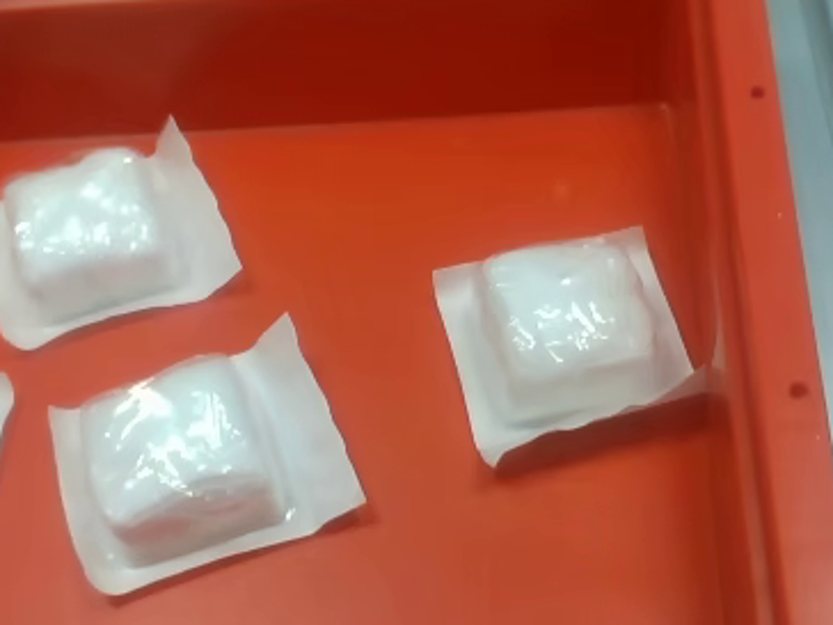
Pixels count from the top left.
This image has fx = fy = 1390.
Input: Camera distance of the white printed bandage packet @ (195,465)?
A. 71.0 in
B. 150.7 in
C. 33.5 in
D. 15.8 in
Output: D. 15.8 in
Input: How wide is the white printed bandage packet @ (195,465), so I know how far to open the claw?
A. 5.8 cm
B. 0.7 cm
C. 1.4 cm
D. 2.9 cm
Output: A. 5.8 cm
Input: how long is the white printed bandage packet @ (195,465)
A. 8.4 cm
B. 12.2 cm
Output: A. 8.4 cm
